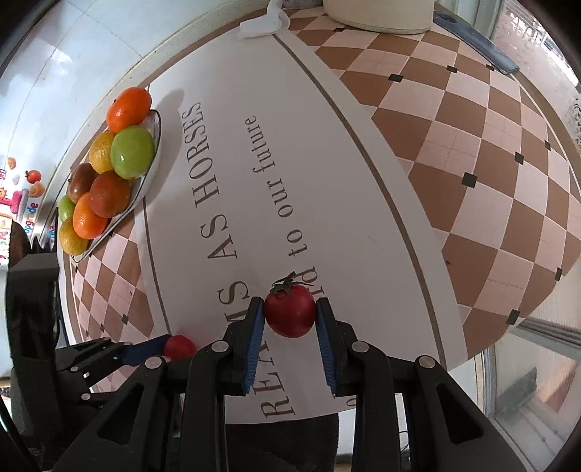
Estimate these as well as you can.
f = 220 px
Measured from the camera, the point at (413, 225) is 5.7 in away.
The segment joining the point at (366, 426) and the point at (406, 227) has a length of 5.4 in.
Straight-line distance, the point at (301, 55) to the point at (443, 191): 8.3 in.
